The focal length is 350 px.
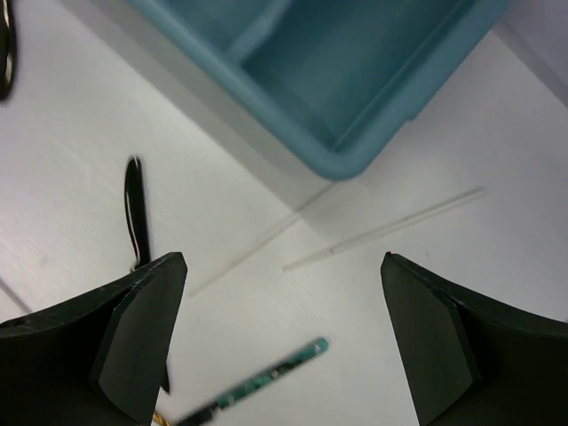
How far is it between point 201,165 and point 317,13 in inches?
7.04

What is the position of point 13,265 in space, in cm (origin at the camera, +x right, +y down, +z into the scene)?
(-23.0, 4.7, 29.7)

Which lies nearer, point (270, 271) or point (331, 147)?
point (331, 147)

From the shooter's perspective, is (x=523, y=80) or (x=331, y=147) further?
(x=523, y=80)

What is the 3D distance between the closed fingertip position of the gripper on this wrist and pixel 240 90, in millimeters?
142

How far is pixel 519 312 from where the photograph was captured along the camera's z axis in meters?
0.08

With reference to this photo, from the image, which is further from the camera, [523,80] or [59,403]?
[523,80]

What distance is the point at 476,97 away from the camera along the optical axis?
373 millimetres

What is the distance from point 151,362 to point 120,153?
24.7cm

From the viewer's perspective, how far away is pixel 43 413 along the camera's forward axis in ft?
0.22

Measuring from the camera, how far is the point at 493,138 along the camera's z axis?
375 millimetres

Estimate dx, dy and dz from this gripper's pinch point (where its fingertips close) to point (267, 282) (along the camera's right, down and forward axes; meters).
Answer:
(-0.013, 0.047, 0.183)

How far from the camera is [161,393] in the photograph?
1.033 ft

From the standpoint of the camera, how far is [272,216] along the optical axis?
1.097 ft

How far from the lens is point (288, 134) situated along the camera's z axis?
0.25 meters

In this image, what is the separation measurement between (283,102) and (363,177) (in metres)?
0.11

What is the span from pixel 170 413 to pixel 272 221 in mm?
198

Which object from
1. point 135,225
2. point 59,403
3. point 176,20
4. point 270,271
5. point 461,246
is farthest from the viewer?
point 461,246

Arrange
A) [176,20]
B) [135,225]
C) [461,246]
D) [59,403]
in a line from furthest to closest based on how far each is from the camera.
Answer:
[461,246] > [135,225] > [176,20] > [59,403]

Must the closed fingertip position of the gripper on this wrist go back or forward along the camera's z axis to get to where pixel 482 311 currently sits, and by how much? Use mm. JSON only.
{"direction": "back", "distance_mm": 68}

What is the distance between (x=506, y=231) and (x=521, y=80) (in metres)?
0.17

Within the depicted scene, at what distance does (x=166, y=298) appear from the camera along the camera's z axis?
0.415 feet

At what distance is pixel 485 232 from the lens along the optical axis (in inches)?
14.63

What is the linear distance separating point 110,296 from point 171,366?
25.7 centimetres

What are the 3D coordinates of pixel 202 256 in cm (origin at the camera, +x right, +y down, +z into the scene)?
(-7.2, 4.1, 32.3)

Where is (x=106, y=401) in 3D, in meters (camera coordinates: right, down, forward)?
(-0.043, 0.046, 0.084)

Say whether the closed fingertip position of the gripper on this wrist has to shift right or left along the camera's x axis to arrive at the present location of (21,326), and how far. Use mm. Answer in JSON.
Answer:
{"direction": "left", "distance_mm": 54}
